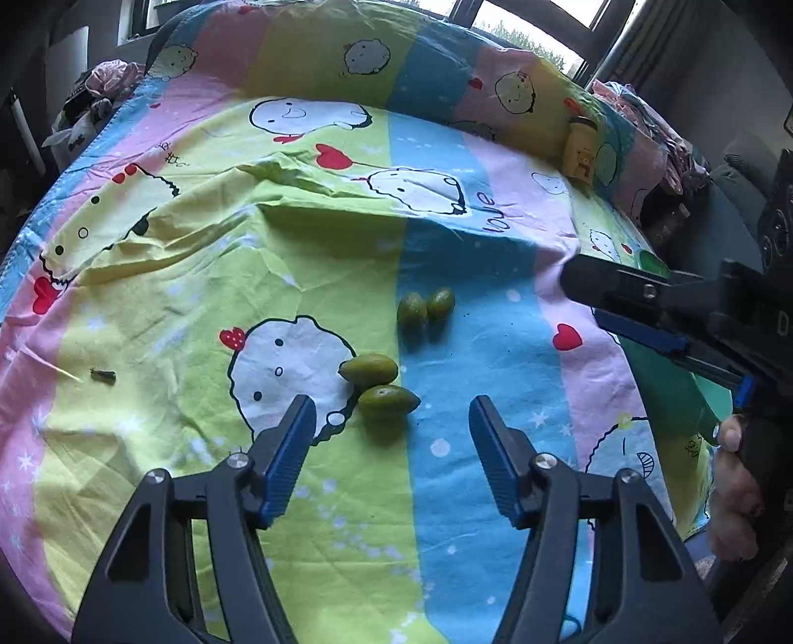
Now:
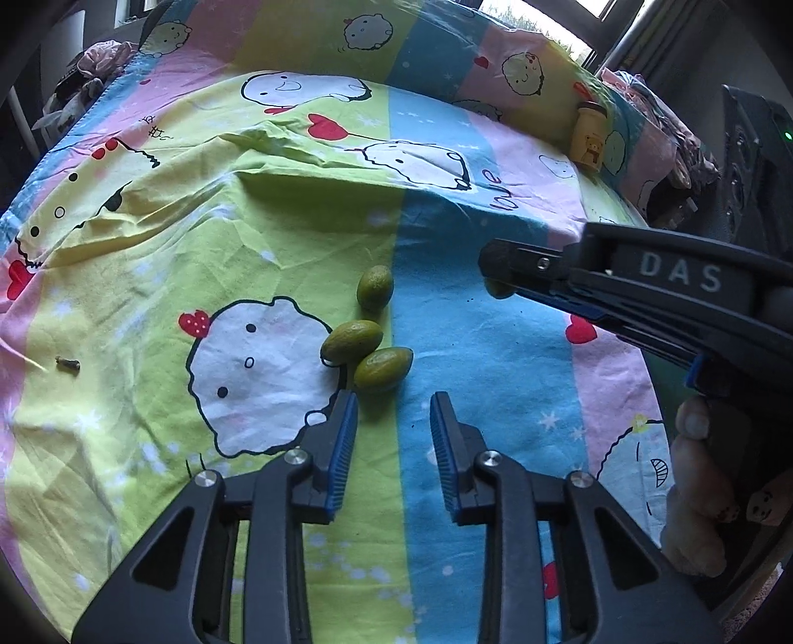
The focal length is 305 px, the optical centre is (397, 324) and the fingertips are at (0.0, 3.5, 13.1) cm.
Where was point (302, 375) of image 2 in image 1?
[323, 382]
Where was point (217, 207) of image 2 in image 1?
[244, 236]
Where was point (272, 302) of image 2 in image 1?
[296, 320]
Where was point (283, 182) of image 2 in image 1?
[299, 213]
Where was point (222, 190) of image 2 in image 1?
[246, 221]
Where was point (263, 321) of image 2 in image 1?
[289, 336]
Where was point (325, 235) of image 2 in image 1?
[338, 260]
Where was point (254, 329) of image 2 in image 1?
[281, 343]
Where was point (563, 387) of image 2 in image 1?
[551, 388]
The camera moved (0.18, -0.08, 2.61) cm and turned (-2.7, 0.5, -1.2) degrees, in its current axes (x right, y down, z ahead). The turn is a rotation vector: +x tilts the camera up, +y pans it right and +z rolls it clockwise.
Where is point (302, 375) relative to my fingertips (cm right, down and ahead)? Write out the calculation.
Same point in image 1: (323, 382)
Lens distortion: too large to triangulate
Depth ≈ 13.1 cm
Right of the camera ≈ -4.3 cm
Down from the camera ≈ 2.3 cm
Offset = (right, down, depth) - fingertips = (-4.3, 2.3, 13.1) - (0.0, 3.5, 13.1) = (-4.3, -1.2, 0.0) cm
Between the fingers? maybe
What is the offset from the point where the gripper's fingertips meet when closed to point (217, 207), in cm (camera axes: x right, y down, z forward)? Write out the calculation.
Same point in image 1: (244, 236)
Lens distortion: too large to triangulate
Depth ≈ 12.6 cm
Right of the camera ≈ -9.1 cm
Down from the camera ≈ -5.9 cm
Offset = (right, down, depth) - fingertips = (-9.1, -5.9, 12.6) - (0.0, 3.5, 13.1) = (-9.1, -9.4, -0.5) cm
Between the fingers? no
